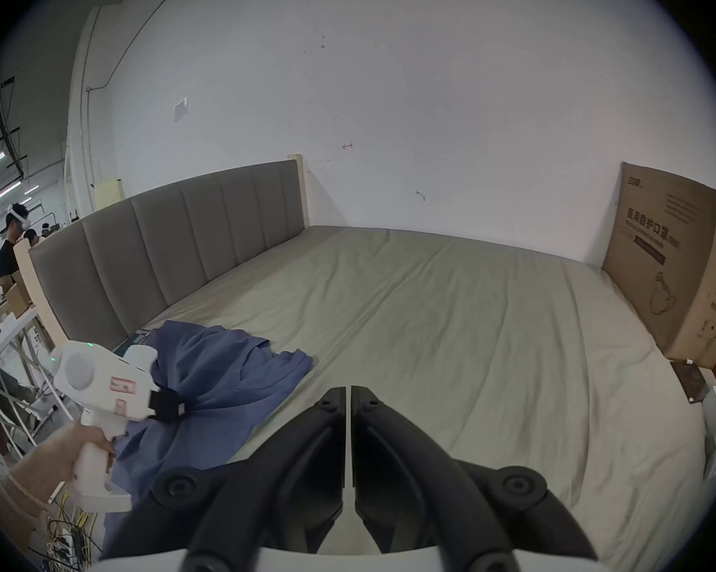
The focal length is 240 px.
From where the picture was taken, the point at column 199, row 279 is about 68.0 cm away.
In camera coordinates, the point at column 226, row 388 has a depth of 34.1 cm.
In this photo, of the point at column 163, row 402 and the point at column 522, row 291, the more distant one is the point at column 522, row 291.
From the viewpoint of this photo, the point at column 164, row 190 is 50.9 cm away.
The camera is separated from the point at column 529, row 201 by 78.5 cm.
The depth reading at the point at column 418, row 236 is 97.3 cm.
